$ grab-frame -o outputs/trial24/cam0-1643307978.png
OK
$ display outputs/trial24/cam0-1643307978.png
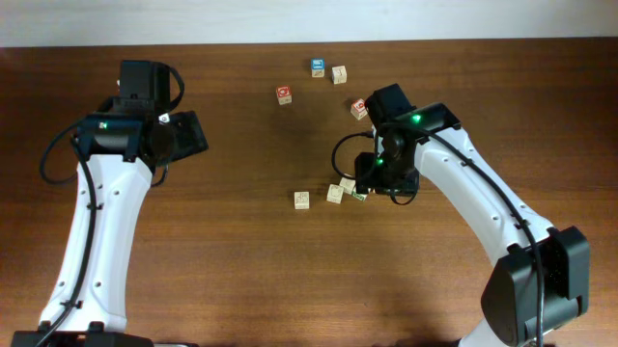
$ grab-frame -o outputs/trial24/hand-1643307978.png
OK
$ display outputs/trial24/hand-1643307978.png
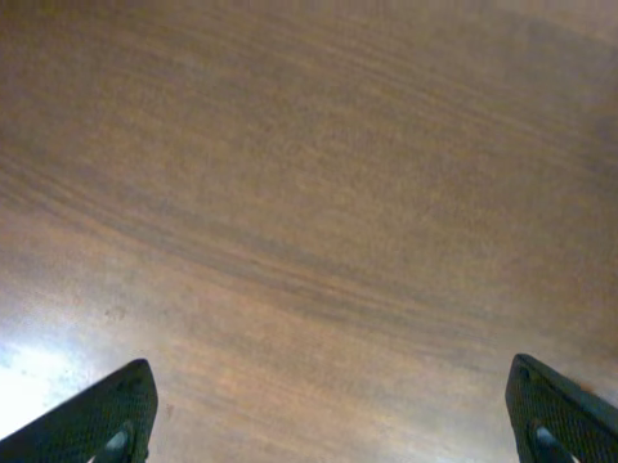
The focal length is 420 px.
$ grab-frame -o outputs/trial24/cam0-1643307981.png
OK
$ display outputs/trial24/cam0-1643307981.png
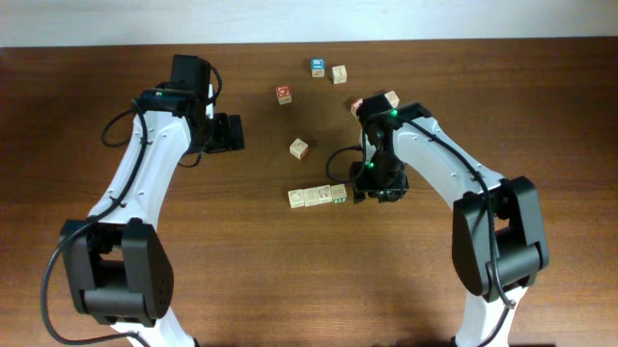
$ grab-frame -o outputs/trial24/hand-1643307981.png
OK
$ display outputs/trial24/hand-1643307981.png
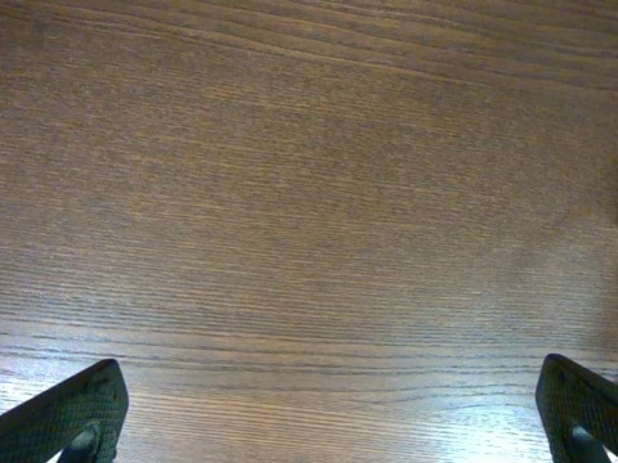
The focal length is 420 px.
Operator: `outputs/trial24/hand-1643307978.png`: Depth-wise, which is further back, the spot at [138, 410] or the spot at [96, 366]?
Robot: spot at [96, 366]
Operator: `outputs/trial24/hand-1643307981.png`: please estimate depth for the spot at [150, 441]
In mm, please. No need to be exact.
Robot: 229
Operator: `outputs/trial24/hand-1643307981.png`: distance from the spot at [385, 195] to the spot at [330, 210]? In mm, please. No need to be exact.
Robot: 28
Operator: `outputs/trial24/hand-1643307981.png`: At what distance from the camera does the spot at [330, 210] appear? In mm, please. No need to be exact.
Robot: 206
